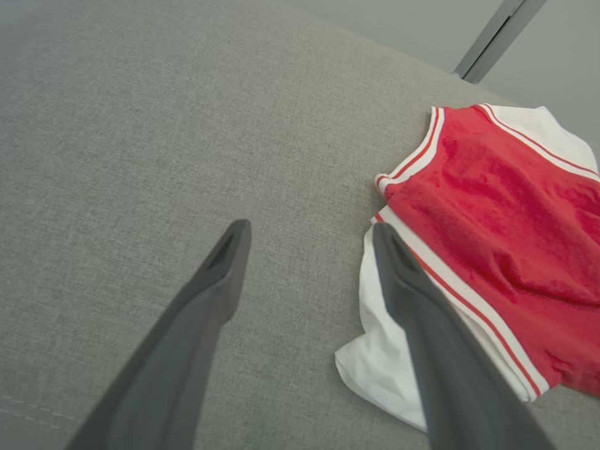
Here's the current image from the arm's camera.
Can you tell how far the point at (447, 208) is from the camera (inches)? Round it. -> 9 inches
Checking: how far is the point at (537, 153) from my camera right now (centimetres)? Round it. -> 32 centimetres
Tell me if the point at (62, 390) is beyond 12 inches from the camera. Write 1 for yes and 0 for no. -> 0
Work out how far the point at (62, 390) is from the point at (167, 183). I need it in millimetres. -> 127 millimetres
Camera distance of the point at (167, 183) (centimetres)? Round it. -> 20 centimetres
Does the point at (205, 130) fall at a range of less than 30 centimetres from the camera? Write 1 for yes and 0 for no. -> 1
